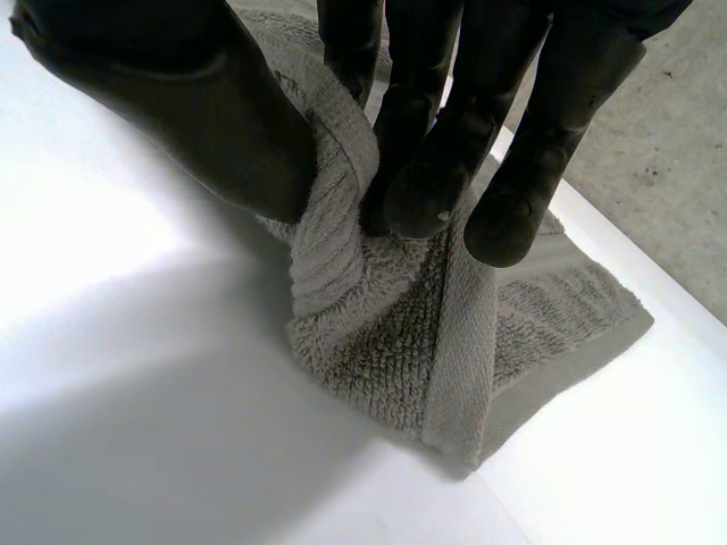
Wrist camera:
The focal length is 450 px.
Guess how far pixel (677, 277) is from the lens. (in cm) Approx. 54.1 centimetres
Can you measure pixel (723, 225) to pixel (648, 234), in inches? Approx. 2.9 inches
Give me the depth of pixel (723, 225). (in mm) Approx. 510 millimetres
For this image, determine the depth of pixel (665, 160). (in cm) Approx. 54.3 centimetres
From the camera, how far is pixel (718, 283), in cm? Approx. 51.6 centimetres
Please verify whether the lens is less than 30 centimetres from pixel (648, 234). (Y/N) N
